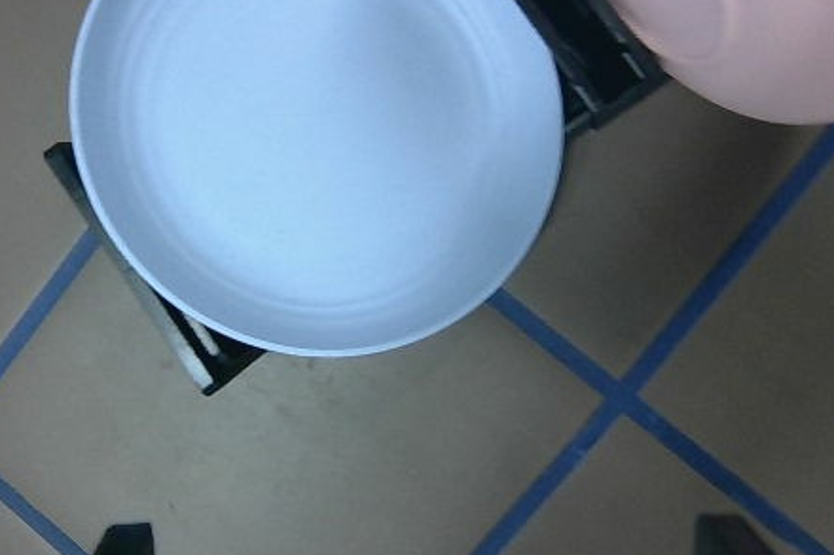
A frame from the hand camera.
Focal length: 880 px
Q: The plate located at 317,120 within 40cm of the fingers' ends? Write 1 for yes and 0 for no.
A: 1
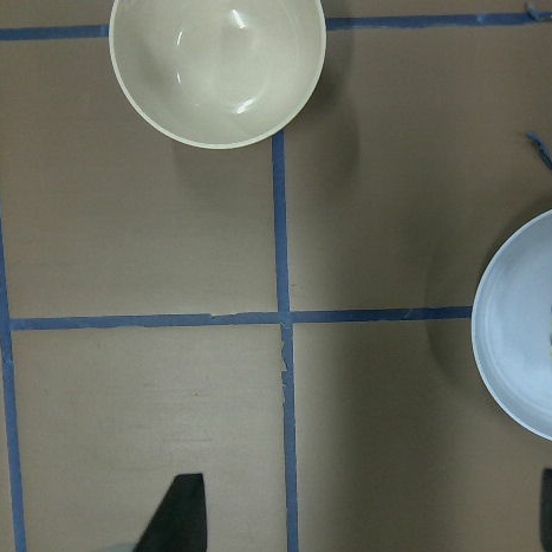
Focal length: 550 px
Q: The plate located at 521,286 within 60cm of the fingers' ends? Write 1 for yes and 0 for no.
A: 1
